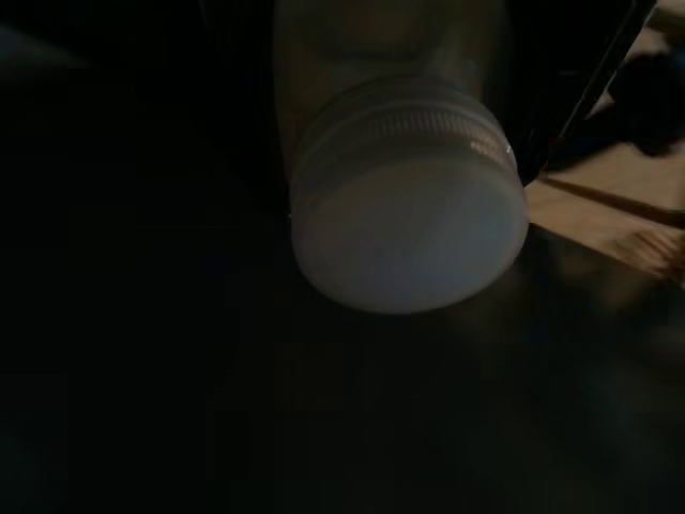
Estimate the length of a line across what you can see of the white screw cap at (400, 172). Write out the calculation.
Physical span ≈ 3.8 cm
Edges: (383, 78), (425, 309)
Span in the image = √((425 − 383)² + (309 − 78)²) = 235 px
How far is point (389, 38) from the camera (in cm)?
6.2
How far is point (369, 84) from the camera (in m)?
0.06
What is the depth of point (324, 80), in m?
0.07
